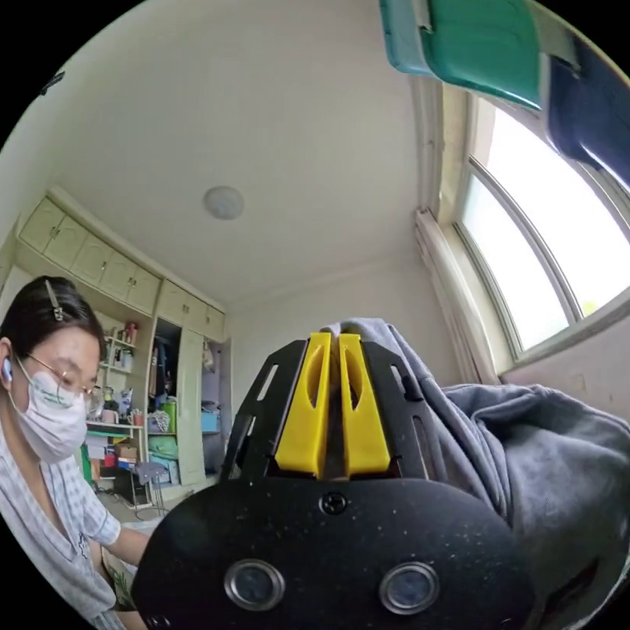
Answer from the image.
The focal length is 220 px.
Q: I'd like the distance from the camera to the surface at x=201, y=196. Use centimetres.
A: about 180.3 cm
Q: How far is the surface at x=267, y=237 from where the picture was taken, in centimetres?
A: about 246.6 cm
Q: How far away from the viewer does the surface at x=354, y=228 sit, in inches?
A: about 96.9 in
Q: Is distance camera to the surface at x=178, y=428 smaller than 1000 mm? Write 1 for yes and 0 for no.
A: 0
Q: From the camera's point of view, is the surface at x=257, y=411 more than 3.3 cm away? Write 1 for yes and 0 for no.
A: 1
